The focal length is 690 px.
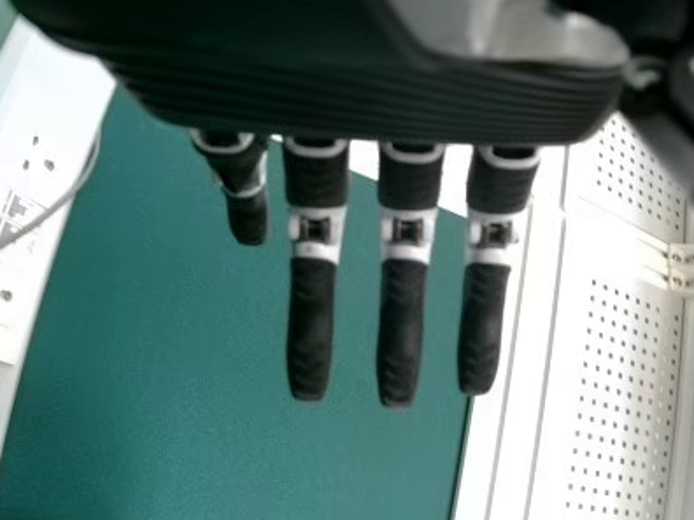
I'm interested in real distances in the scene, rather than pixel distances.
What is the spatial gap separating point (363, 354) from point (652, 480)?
46.7 centimetres

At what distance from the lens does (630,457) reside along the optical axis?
2.680 ft

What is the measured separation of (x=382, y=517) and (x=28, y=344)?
1.230ft

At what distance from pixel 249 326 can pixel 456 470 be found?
0.897 ft

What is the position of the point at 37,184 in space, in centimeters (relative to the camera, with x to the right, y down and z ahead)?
(-25.2, -6.3, 52.6)

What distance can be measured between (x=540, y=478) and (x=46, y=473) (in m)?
0.53

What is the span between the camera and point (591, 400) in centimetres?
80.2

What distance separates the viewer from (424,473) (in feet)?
2.26

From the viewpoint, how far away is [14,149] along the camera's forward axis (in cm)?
51.0

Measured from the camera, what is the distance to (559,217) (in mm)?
835

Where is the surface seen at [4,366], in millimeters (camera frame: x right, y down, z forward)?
(-273, 83, 503)

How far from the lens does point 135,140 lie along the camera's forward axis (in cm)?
60.4

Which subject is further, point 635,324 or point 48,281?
point 635,324

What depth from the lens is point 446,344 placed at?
708 mm

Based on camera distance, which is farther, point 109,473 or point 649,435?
point 649,435

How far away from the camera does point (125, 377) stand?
56.5 cm

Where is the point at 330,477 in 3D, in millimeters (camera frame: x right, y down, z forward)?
(-17, 209, 639)

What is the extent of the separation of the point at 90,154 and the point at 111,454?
0.854 ft

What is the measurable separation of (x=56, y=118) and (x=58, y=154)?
0.03 m

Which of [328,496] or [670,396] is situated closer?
[328,496]

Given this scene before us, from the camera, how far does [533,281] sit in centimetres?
79.4
